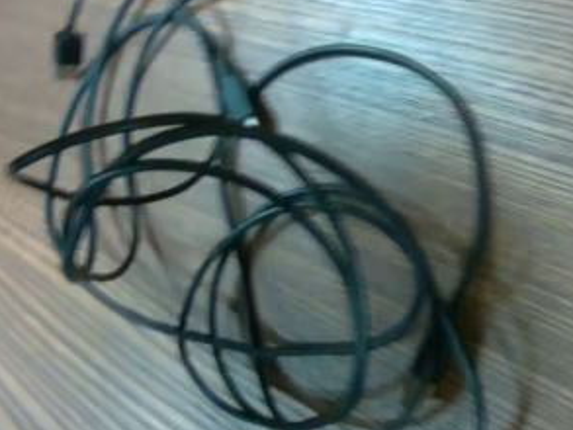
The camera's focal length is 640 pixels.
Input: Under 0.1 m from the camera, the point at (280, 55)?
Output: no
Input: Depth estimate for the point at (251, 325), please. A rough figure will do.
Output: 27 cm
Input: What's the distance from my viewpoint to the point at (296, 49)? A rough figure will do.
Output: 27 cm
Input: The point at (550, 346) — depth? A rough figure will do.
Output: 19 cm
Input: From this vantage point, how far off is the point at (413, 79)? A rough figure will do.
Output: 23 cm
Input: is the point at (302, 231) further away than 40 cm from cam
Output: no
